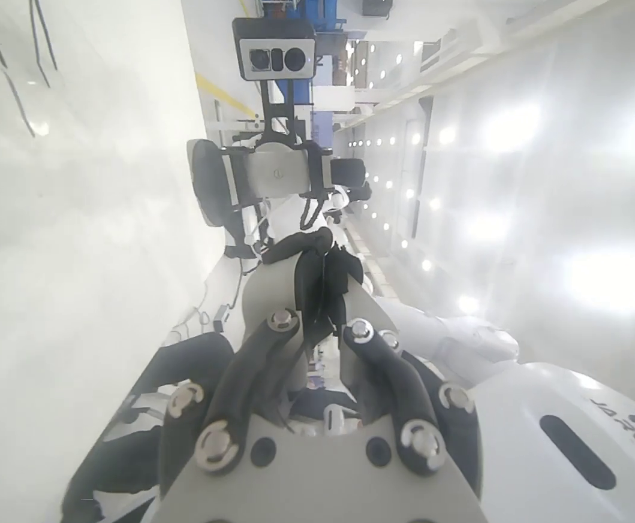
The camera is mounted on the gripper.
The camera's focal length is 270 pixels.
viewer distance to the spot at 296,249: 0.130 m
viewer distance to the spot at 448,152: 4.609 m
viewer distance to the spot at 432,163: 5.192 m
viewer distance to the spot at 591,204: 2.282 m
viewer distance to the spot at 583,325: 2.458 m
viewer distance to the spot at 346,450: 0.064 m
